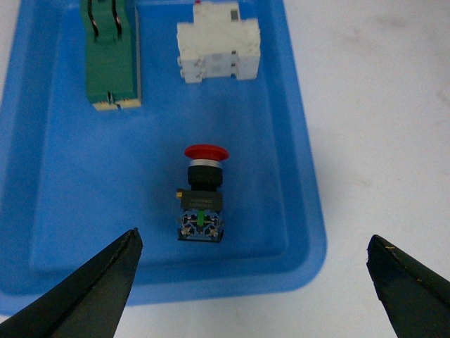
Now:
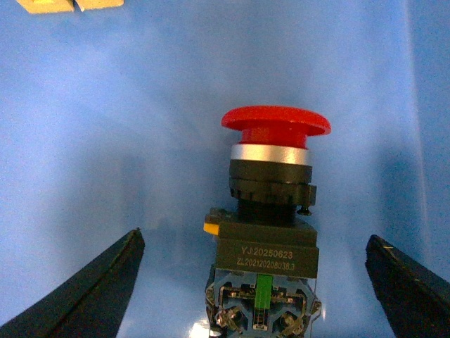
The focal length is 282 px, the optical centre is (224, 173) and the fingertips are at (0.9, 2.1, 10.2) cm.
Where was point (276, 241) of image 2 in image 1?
[205, 196]
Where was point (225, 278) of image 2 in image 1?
[184, 212]
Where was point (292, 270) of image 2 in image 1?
[211, 207]
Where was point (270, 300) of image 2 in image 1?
[203, 221]
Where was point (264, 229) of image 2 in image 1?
[200, 192]
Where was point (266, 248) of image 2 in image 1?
[201, 199]
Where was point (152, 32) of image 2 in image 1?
[154, 116]
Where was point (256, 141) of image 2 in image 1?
[198, 158]
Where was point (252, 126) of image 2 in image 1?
[197, 152]
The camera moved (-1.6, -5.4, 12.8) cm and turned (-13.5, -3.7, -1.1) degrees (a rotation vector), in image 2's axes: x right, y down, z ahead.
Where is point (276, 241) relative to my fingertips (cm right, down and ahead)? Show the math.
In image 1: (205, 196)
Lens distortion: small
Corrected for the turn = (205, 196) rotated by (13.5, 3.7, 1.1) degrees = (223, 129)
Parallax in y = 129 - 241 = -112 px
Pixels from centre = 129 - 173 = -44 px
Depth = (focal length * move down - pixels from centre * move ahead) / parallax = (282 * (-5.4) - (-44) * 12.8) / (-112) = (-1522.8 - (-563.2)) / (-112) = -959.6 / (-112) = 8.6 cm
Right of the camera = (x - centre x) * depth / focal length = (276 - 224) * 8.6 / 282 = 1.6 cm
Down from the camera = (y - centre y) * depth / focal length = (241 - 173) * 8.6 / 282 = 2.1 cm
Offset = (right, down, depth) - fingertips = (1.6, 2.1, 8.6) - (0.9, 2.1, 10.2) = (0.7, 0.0, -1.6) cm
Between the fingers? yes
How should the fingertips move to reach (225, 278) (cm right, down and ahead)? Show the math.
In image 1: (184, 212)
Lens distortion: small
Corrected for the turn = (184, 212) rotated by (13.5, 3.7, 1.1) degrees = (203, 145)
Parallax in y = 145 - 278 = -133 px
Pixels from centre = 145 - 173 = -28 px
Depth = (focal length * move down - pixels from centre * move ahead) / parallax = (282 * (-5.4) - (-28) * 12.8) / (-133) = (-1522.8 - (-358.4)) / (-133) = -1164.4 / (-133) = 8.8 cm
Right of the camera = (x - centre x) * depth / focal length = (225 - 224) * 8.8 / 282 = 0.0 cm
Down from the camera = (y - centre y) * depth / focal length = (278 - 173) * 8.8 / 282 = 3.3 cm
Offset = (right, down, depth) - fingertips = (0.0, 3.3, 8.8) - (0.9, 2.1, 10.2) = (-0.9, 1.2, -1.4) cm
Between the fingers? yes
